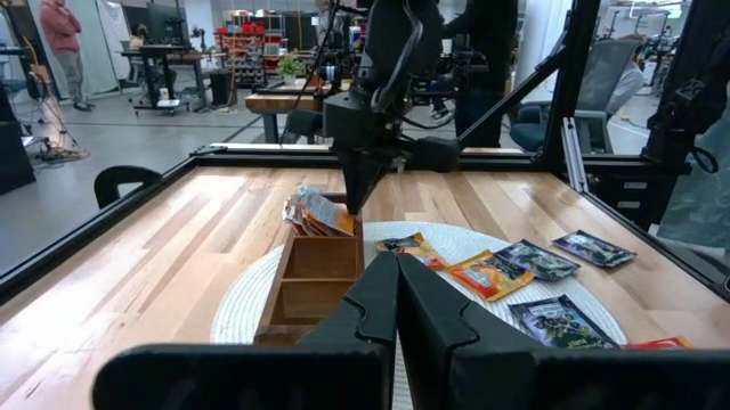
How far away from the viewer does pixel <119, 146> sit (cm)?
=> 313.7 cm from the camera.
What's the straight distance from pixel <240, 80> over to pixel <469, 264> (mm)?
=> Approximately 3984 mm.
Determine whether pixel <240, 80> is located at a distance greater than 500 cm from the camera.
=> No
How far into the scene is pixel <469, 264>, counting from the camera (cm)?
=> Approximately 41.9 cm.
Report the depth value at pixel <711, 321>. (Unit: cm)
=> 33.5 cm or so.
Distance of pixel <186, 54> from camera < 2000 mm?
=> No
